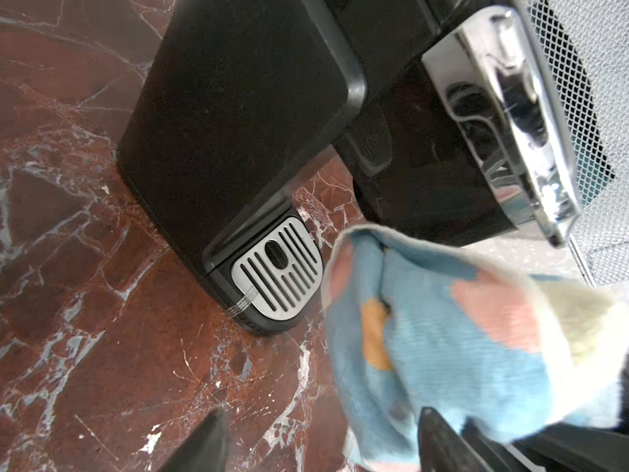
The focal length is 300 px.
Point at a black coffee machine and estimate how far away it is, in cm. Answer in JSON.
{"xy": [408, 77], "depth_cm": 11.7}
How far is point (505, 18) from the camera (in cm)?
9.8
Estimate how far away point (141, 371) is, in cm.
19.8
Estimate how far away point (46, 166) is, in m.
0.20
